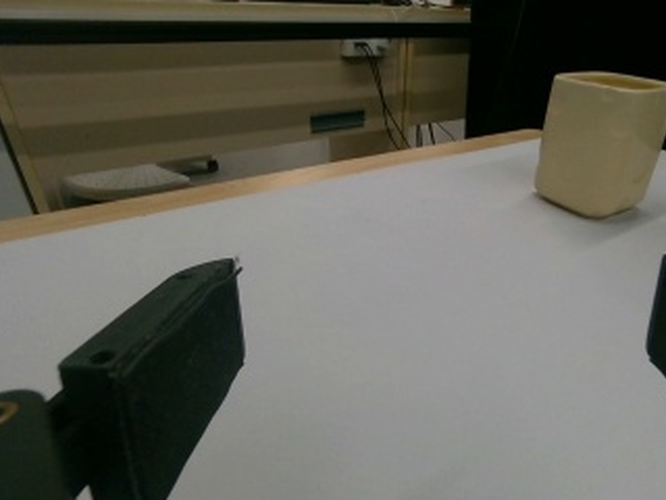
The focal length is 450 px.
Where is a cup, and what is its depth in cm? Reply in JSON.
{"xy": [610, 109], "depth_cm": 34.6}
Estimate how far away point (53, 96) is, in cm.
110.5
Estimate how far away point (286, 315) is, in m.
0.26
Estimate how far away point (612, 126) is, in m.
0.35
